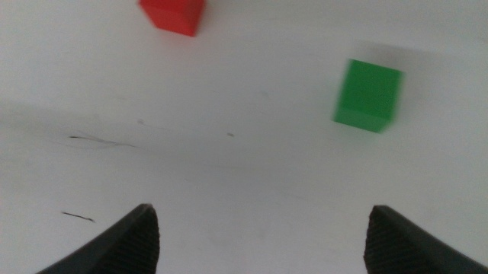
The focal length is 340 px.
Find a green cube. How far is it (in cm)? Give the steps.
Pixel: (367, 96)
Endpoints: (360, 128), (377, 65)
Apparent size = sqrt((377 - 360)**2 + (128 - 65)**2) = 65 px
True size ~ 6.3 cm
Depth = focal length * true size / apparent size = 340 * 6.3 / 65 = 33.0 cm
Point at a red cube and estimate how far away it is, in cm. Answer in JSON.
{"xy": [173, 15], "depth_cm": 36.7}
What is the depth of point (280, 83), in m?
0.378
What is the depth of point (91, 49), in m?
0.408
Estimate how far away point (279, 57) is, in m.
0.385
